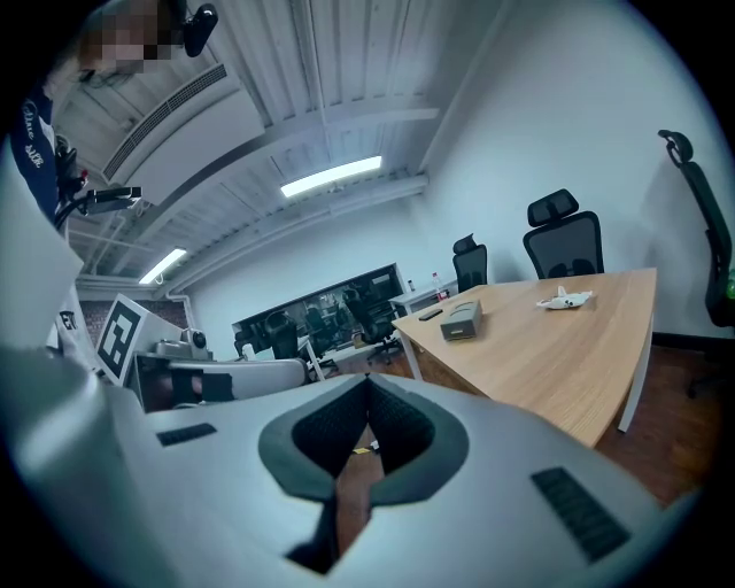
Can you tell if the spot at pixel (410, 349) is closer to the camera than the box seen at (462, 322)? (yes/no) no
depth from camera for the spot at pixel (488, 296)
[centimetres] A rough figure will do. It's 89 cm away.
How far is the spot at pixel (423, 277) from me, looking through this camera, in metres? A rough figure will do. That's 3.22 m.
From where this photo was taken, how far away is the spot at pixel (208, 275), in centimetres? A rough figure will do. Around 301 cm.
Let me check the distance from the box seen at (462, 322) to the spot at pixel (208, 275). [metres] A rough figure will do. Straight line: 4.57 m.
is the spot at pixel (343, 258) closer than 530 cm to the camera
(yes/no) yes
